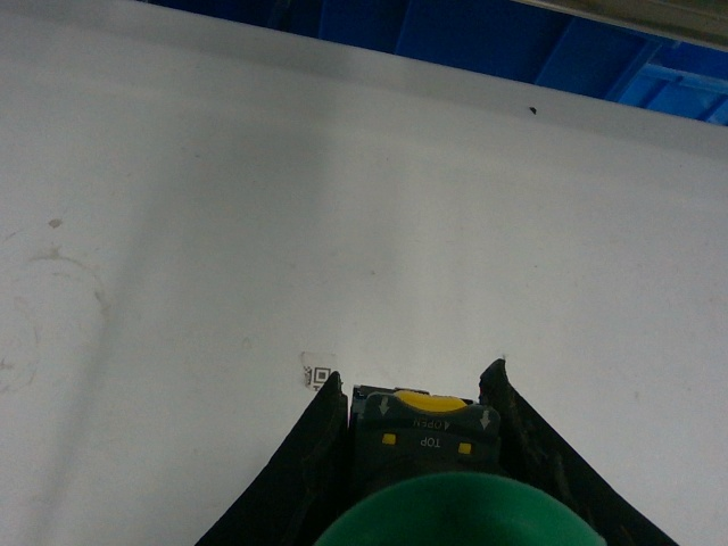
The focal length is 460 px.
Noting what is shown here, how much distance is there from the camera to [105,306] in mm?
218

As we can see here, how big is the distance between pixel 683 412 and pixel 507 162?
0.176 metres

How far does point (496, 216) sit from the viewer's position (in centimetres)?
27.5

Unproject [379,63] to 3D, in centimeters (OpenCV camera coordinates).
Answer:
(0.4, -15.2, 31.1)

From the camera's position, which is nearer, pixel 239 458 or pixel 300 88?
pixel 239 458

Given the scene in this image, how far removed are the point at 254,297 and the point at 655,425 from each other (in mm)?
221

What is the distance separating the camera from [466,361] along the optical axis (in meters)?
0.236

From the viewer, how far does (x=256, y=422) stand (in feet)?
0.679

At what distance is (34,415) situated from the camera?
0.195 metres

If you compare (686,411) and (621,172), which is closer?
(686,411)

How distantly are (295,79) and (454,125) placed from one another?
108 mm

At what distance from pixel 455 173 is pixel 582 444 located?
0.168m

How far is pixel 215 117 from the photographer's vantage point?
0.271 meters

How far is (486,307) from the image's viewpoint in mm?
249

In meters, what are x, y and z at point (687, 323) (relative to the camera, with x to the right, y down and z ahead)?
(0.187, 0.023, 0.269)

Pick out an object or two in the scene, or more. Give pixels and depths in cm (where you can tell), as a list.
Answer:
- green button (456, 518): 5.9 cm
- small sticker (319, 373)

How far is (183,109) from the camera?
27.0 cm

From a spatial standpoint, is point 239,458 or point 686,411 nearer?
point 239,458
